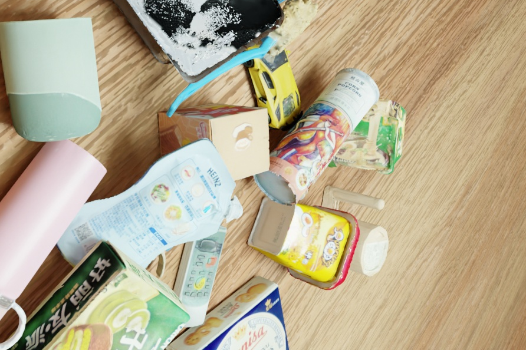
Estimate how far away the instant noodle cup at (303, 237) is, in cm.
77.8
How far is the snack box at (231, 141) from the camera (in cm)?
64.0
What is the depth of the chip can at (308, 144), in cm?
74.3
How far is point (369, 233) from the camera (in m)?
0.816
